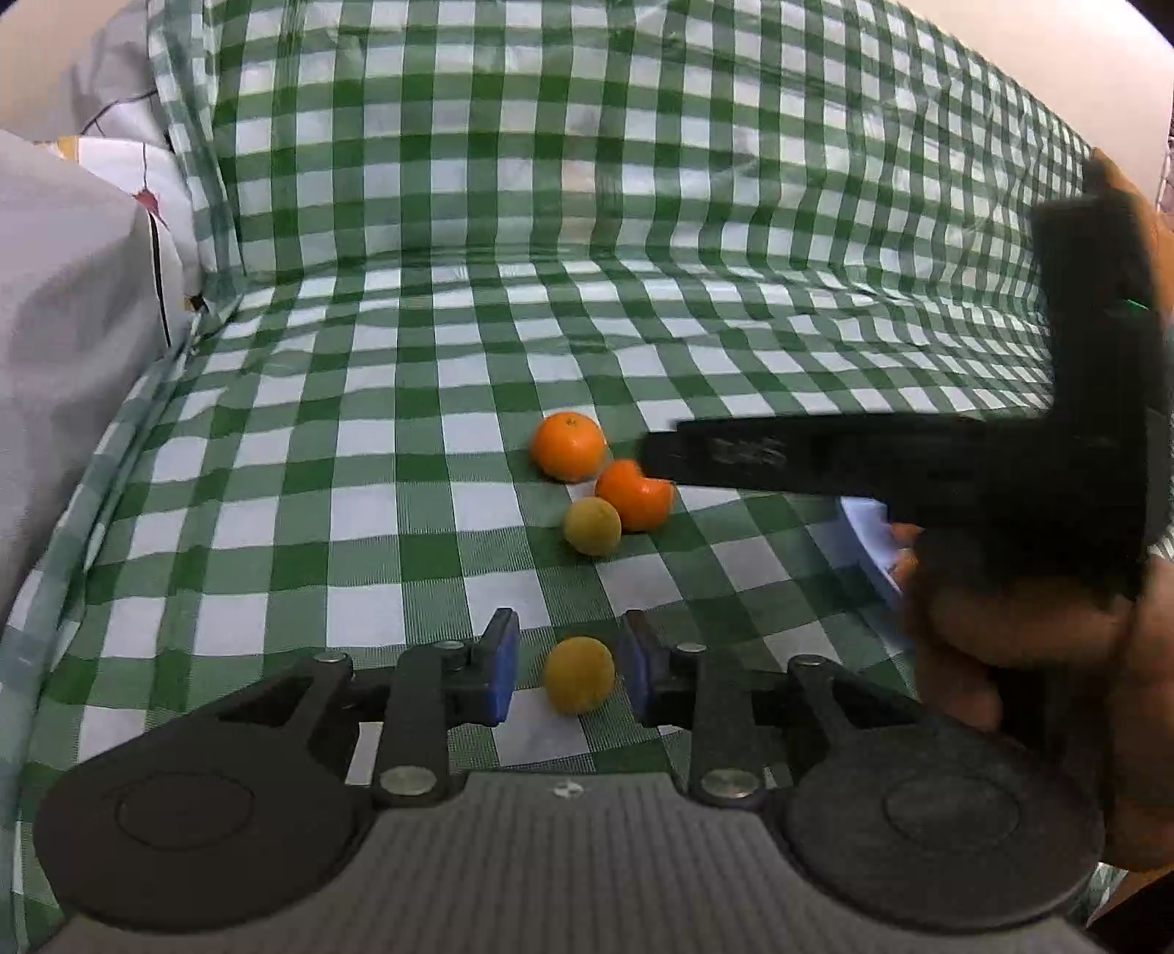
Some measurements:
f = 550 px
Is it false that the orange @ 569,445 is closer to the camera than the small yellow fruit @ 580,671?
Yes
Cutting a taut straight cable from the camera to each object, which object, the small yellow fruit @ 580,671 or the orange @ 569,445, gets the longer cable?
The orange
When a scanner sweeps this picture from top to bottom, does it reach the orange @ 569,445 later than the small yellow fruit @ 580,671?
No
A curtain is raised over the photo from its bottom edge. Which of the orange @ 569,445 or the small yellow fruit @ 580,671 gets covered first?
The small yellow fruit
